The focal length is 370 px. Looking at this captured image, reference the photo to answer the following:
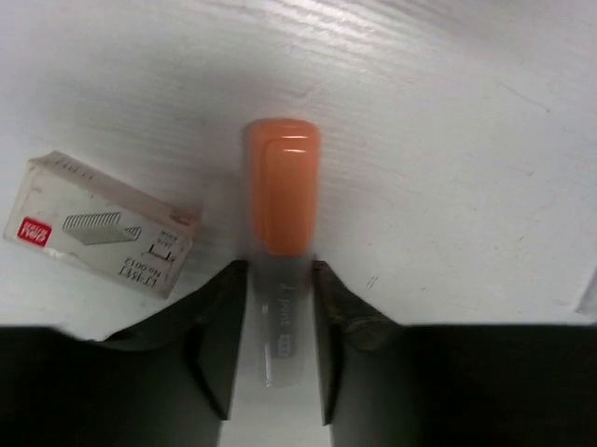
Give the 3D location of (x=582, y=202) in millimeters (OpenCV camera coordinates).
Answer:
(127, -11, 158)

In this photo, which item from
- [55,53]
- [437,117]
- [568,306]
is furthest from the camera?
[568,306]

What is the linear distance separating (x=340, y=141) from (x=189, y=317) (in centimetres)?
8.0

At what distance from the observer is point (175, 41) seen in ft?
0.367

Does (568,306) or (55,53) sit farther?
(568,306)

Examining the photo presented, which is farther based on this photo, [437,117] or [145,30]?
[437,117]

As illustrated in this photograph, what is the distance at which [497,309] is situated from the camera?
179 mm

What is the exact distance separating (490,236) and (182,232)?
0.129 meters

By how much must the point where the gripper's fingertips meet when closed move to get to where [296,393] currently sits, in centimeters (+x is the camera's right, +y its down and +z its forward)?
(0.8, 6.9, 3.8)

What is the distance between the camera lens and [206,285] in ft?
0.365

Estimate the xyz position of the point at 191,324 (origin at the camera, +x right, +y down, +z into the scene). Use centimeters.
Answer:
(-2.5, 2.4, 9.1)

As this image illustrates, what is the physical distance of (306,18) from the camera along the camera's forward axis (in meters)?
0.114

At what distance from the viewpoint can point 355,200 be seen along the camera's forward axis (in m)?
0.144

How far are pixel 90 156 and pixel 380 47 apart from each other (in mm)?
104

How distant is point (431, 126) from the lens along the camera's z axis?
0.134 m

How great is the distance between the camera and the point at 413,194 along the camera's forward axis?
0.478 feet

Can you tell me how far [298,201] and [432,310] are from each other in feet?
0.315

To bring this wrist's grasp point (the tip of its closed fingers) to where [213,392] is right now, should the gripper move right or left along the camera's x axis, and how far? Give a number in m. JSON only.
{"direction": "left", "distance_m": 0.018}

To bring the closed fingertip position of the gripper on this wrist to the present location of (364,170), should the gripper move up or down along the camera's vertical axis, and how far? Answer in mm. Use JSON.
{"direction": "up", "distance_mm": 38}

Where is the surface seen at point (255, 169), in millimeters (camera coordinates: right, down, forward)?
(-12, -19, 123)

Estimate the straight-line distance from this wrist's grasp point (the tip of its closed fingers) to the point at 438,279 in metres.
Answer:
0.075

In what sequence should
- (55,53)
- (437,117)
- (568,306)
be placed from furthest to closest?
1. (568,306)
2. (437,117)
3. (55,53)

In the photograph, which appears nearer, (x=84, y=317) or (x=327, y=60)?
(x=327, y=60)

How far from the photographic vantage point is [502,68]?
0.128 m

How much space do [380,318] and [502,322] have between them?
0.130 meters

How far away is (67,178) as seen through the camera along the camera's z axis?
4.44 inches
